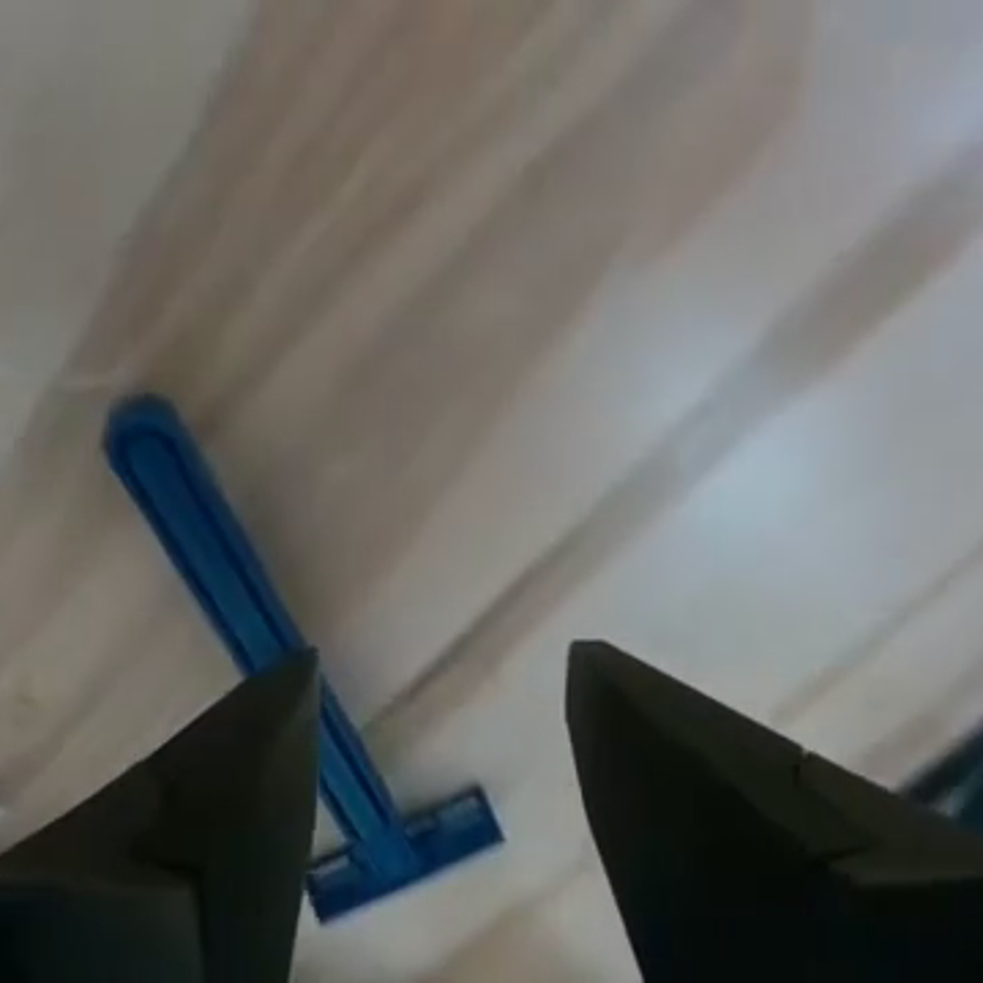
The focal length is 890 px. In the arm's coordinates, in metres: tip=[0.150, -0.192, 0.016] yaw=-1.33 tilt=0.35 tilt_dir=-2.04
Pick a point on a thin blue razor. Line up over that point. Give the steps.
Thin blue razor: pixel (206, 558)
Spot straight below the gripper: (368, 494)
Error right in the image ≈ -0.027 m
Error up in the image ≈ -0.001 m
Image right, in the arm's axes = (cos(yaw), sin(yaw)) = (cos(-1.33), sin(-1.33)) = (0.238, -0.971)
Image up, in the arm's axes = (-sin(yaw), cos(yaw)) = (0.971, 0.238)
Move = error right × image right + error up × image up = -0.027 × (0.238, -0.971) + (-0.001) × (0.971, 0.238) = (-0.007, 0.026) m
Target = tip + move = (0.150, -0.192) + (-0.007, 0.026) = (0.143, -0.166) m
Distance to move = √((-0.007)² + 0.026²) = 0.027 m
Lined up before the move (within 0.02 m)? 0.027 ≥ 0.02, so no
